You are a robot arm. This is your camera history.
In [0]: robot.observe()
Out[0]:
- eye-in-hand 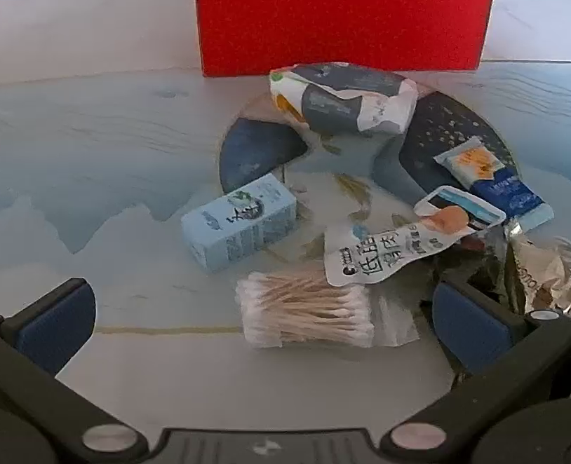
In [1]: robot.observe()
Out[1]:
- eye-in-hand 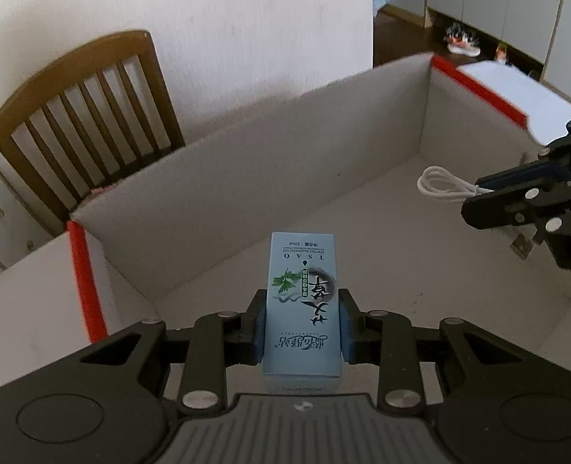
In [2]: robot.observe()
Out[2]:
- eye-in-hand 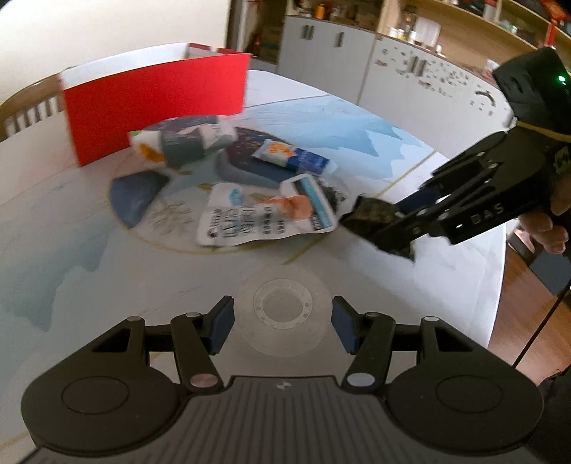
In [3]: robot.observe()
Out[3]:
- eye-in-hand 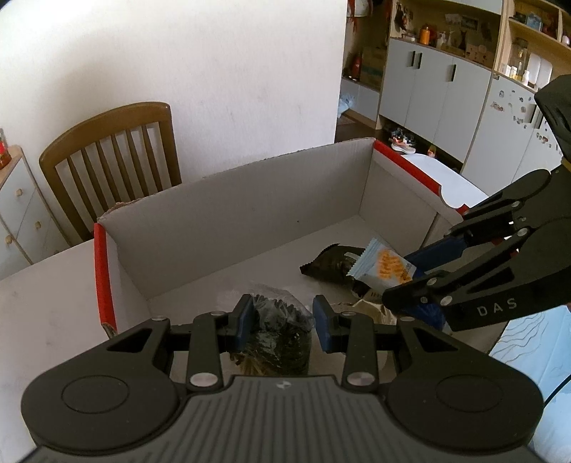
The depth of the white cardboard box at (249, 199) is 240mm.
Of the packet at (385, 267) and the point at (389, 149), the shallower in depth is the packet at (385, 267).
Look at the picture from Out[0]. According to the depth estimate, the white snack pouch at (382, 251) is 322mm from the camera.
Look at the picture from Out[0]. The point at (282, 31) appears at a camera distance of 466mm.
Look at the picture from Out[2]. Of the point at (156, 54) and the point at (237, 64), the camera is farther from the point at (156, 54).
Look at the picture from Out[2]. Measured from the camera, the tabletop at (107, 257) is 193mm away.
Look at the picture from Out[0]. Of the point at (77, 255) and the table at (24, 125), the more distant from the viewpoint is the table at (24, 125).
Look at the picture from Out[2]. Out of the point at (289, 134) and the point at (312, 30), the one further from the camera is the point at (312, 30).
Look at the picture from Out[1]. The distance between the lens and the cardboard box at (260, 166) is 222mm.
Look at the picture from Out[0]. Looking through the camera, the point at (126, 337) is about 319mm away.
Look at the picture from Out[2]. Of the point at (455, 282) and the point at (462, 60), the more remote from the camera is the point at (462, 60).
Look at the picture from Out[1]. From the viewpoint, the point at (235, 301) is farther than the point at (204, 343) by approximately 171mm.
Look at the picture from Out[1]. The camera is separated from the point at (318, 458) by 47mm.
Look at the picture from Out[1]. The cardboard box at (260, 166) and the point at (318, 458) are 193mm apart.
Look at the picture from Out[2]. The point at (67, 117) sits 217mm from the camera.
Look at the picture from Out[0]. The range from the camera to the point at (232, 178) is 411mm.
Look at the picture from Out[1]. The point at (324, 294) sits 140mm from the camera.
